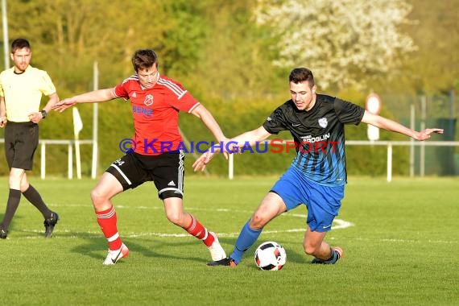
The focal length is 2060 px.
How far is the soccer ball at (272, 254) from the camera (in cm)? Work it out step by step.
Opposite edges: (254, 256), (286, 256)
True span ≈ 30.4 cm
Span in pixels = 286 - 254 = 32 px
Distance = focal length * true span / span in pixels = 2060 * 30.4 / 32 = 1957.0 cm
